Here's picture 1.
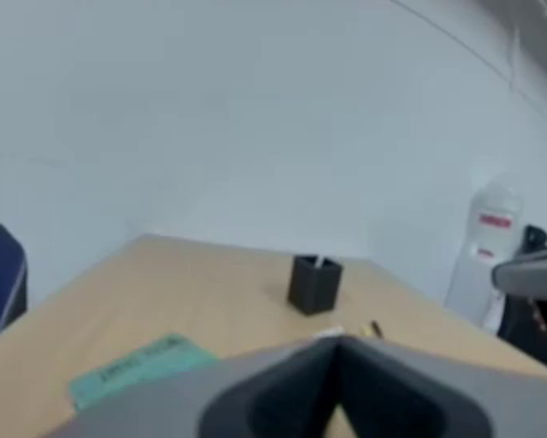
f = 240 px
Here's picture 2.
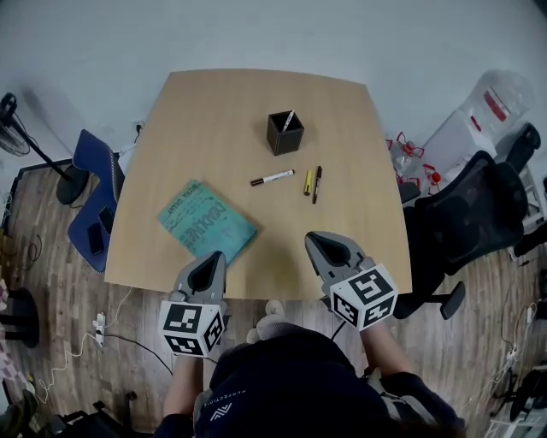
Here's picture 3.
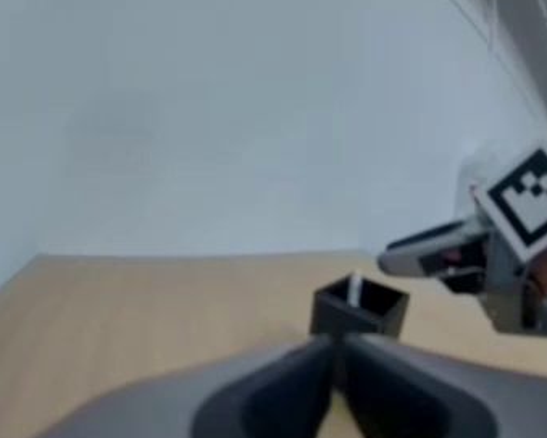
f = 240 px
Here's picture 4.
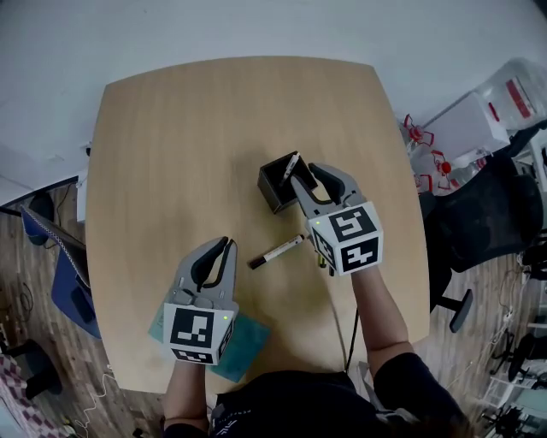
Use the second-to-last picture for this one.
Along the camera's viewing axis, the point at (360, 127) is 753 millimeters out.
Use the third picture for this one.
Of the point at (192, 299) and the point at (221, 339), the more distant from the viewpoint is the point at (192, 299).
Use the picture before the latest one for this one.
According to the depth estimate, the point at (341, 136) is 737 millimeters from the camera.
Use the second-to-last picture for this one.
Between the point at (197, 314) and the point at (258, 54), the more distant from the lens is the point at (258, 54).
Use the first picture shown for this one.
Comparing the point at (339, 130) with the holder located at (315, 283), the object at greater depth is the point at (339, 130).
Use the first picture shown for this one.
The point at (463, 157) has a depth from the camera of 1073 millimeters.
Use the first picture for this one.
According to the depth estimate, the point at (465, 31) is 945 millimeters from the camera.
